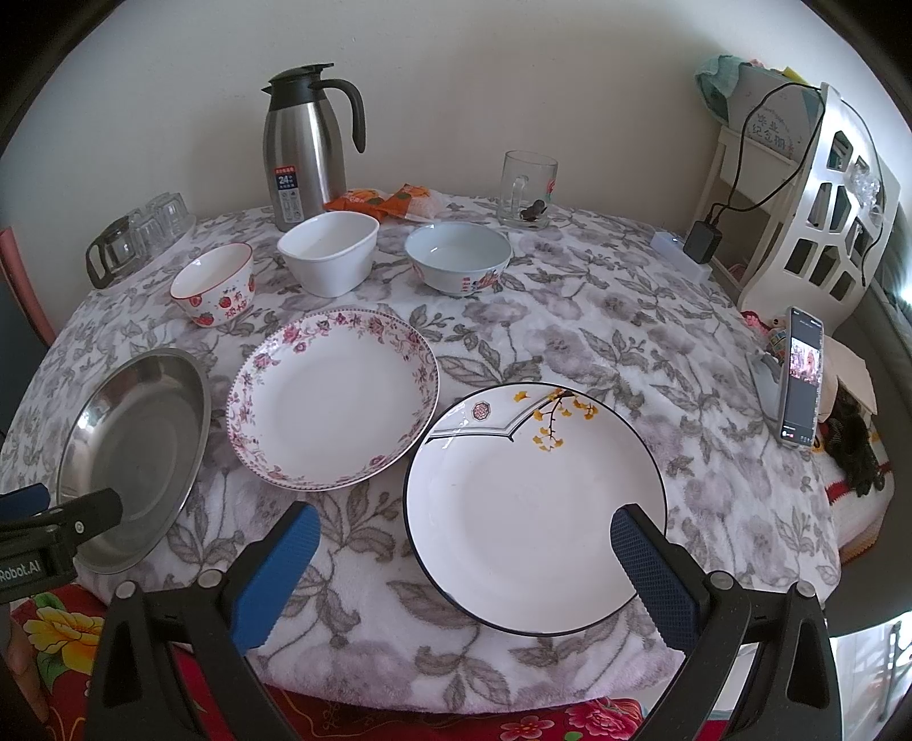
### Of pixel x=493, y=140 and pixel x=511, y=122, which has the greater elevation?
pixel x=511, y=122

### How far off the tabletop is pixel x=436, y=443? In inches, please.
~0.8 inches

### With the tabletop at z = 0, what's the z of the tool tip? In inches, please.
~4.3 inches

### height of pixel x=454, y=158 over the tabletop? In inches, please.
~2.5 inches

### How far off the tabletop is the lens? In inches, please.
~9.2 inches

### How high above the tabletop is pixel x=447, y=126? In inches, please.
~5.1 inches

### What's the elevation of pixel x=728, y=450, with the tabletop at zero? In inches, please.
~0.0 inches

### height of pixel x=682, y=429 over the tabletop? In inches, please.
~0.0 inches

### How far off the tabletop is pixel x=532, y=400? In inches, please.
~0.7 inches

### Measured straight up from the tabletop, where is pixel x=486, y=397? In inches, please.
~0.9 inches

